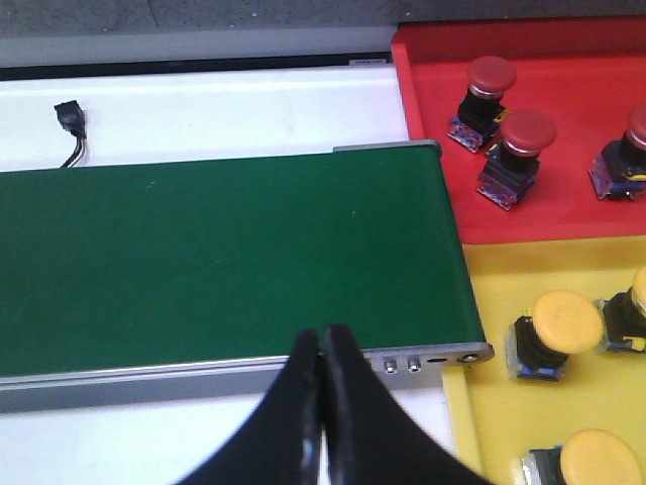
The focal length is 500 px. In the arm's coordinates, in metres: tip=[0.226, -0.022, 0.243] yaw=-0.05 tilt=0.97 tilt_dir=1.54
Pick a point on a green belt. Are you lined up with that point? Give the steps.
Green belt: pixel (222, 263)
Spot straight below the gripper: (345, 481)
Error right in the image ≈ -0.072 m
Error up in the image ≈ 0.124 m
Image right, in the arm's axes = (cos(yaw), sin(yaw)) = (cos(-0.05), sin(-0.05)) = (0.999, -0.050)
Image up, in the arm's axes = (-sin(yaw), cos(yaw)) = (0.050, 0.999)
Move = error right * image right + error up * image up = -0.072 * (0.999, -0.050) + 0.124 * (0.050, 0.999) = (-0.066, 0.127) m
Target = tip + move = (0.226, -0.022) + (-0.066, 0.127) = (0.160, 0.105) m
Distance to move = sqrt((-0.066)^2 + 0.127^2) = 0.143 m
Lined up (within 0.02 m)? 0.143 >= 0.02, so no
